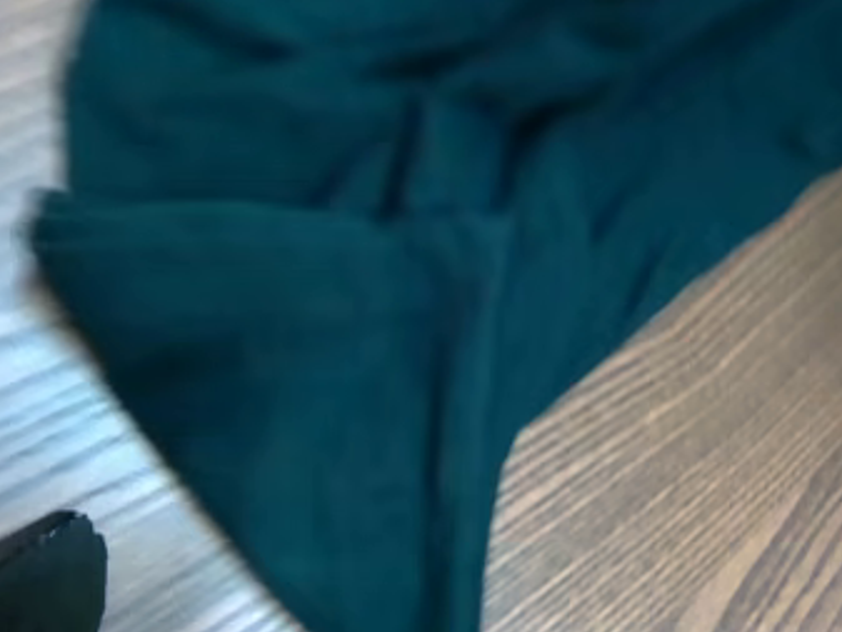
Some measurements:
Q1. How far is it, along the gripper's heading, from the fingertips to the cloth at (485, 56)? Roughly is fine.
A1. 20 centimetres

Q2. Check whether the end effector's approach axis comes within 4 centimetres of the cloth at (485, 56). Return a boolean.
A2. true

